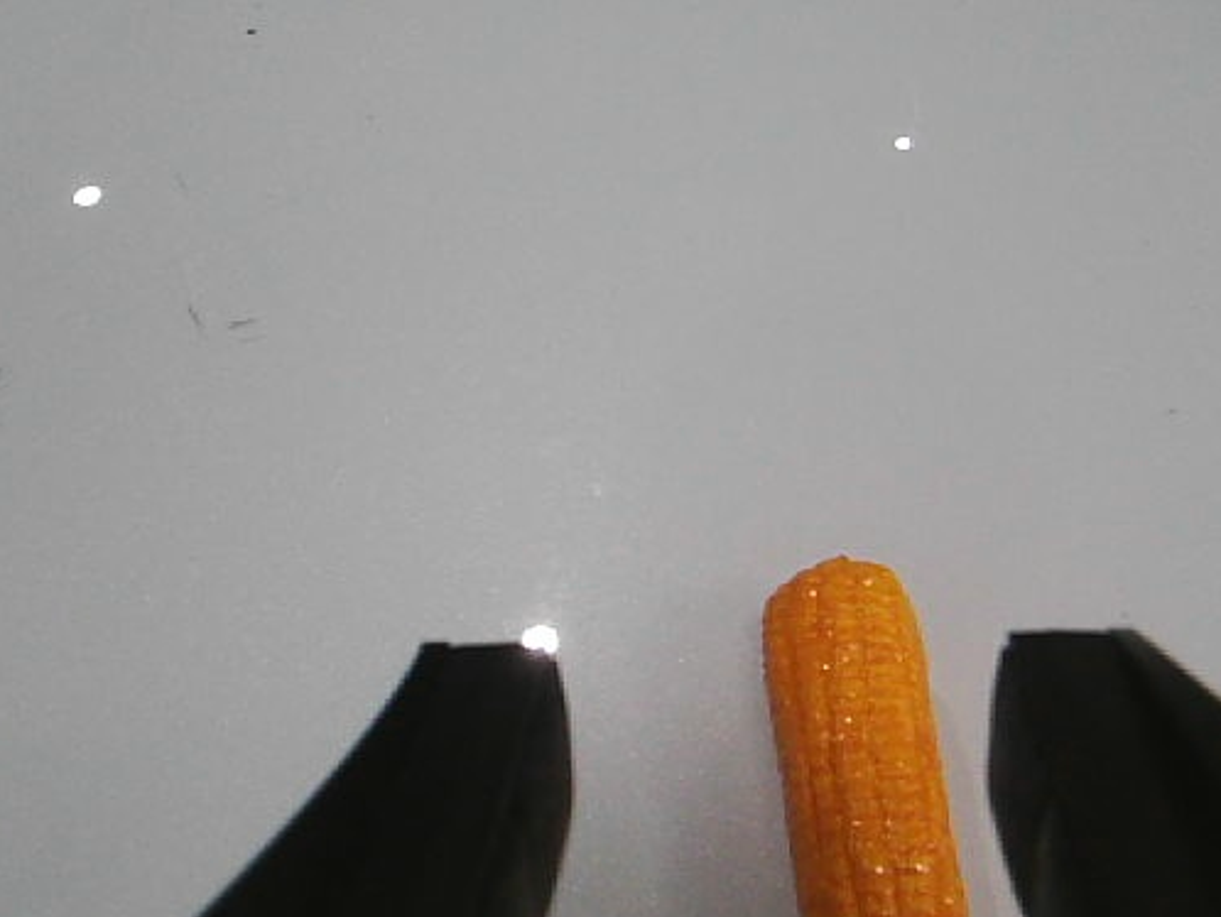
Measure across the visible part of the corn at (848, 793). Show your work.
True size ≈ 3.9 cm
Opposite edges: (786, 802), (941, 780)
Size in the image = sqrt((941 - 786)^2 + (802 - 780)^2) = 157 px
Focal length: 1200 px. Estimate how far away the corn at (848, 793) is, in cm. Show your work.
Distance from the camera = focal length * true size / size in the image = 1200 * 3.9 / 157 = 29.8 cm
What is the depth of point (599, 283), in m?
0.479
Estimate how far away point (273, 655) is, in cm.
37.5
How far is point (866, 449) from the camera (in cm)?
41.4
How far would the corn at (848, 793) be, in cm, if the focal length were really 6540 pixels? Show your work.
Distance from the camera = focal length * true size / size in the image = 6540 * 3.9 / 157 = 162.5 cm
